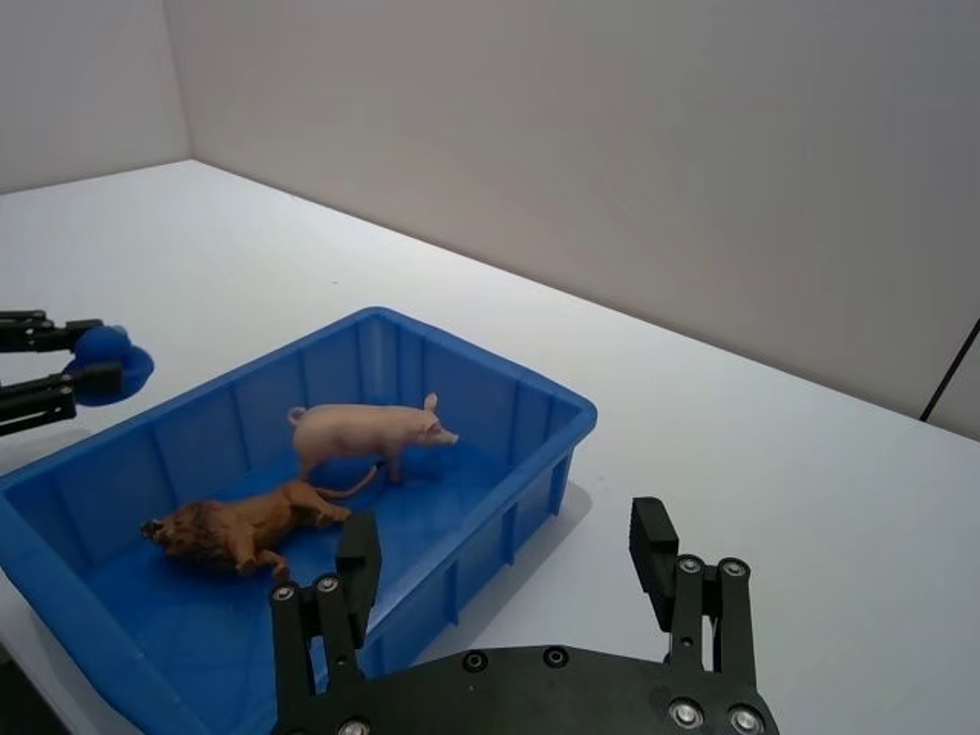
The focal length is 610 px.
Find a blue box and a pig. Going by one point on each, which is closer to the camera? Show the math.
Blue box: pixel (172, 639), depth: about 27.5 cm
Pig: pixel (339, 429), depth: about 34.0 cm
Comparison: 27.5 < 34.0
Closer: blue box
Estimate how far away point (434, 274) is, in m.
0.609
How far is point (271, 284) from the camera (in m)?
0.571
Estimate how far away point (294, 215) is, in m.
0.716
